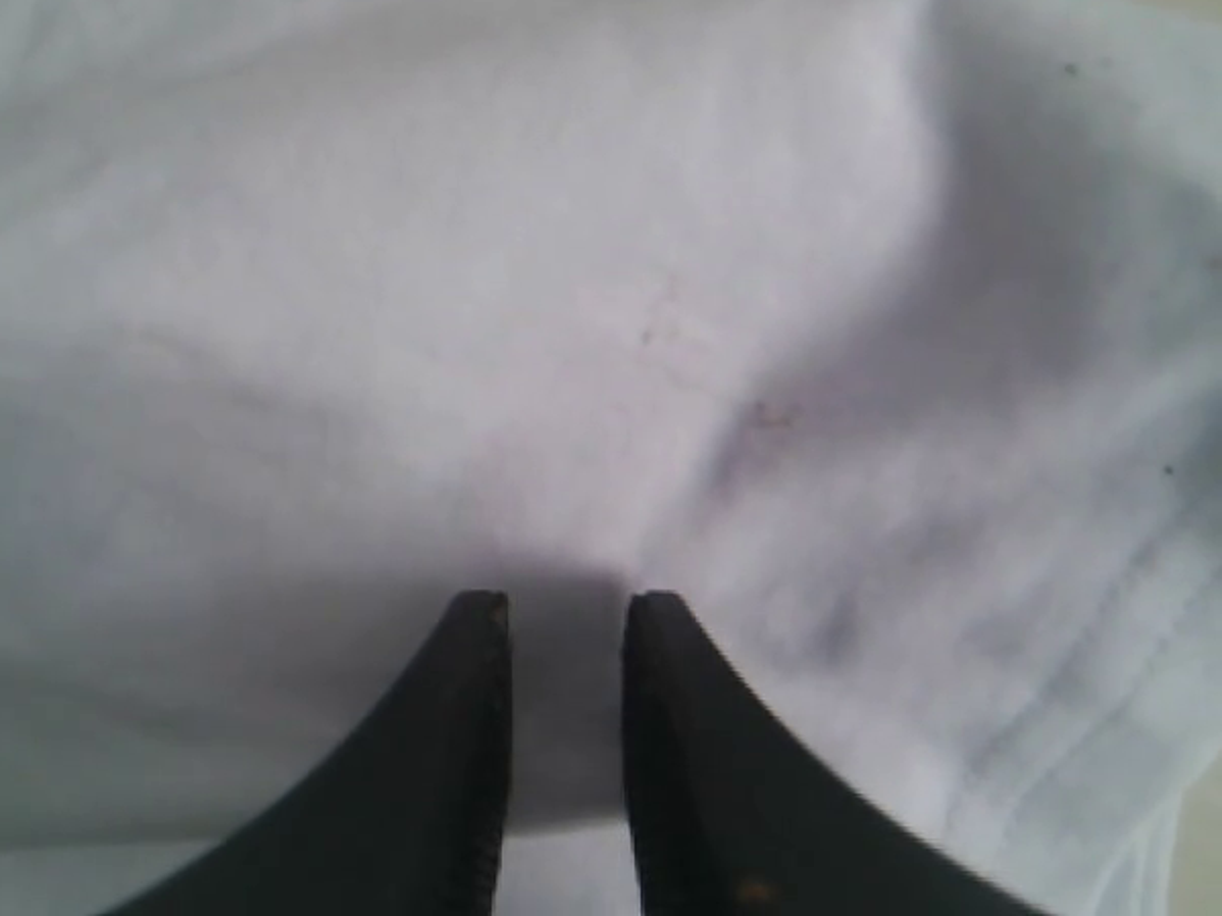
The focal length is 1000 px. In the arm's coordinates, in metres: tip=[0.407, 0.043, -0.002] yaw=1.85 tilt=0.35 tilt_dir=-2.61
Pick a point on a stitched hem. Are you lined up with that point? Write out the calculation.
Stitched hem: pixel (1080, 755)
Where the gripper would land: (582, 656)
Offset right in the picture ≈ 0.064 m
Offset up in the picture ≈ -0.013 m
Picture right, in the arm's axes = (cos(yaw), sin(yaw)) = (cos(1.85), sin(1.85)) = (-0.276, 0.961)
Picture up, in the arm's axes = (-sin(yaw), cos(yaw)) = (-0.961, -0.276)
Move = offset right * picture right + offset up * picture up = 0.064 * (-0.276, 0.961) + (-0.013) * (-0.961, -0.276) = (-0.005, 0.065) m
Target = tip + move = (0.407, 0.043) + (-0.005, 0.065) = (0.402, 0.108) m
Distance to move = sqrt((-0.005)^2 + 0.065^2) = 0.065 m
Lined up (within 0.02 m)? 0.065 >= 0.02, so no
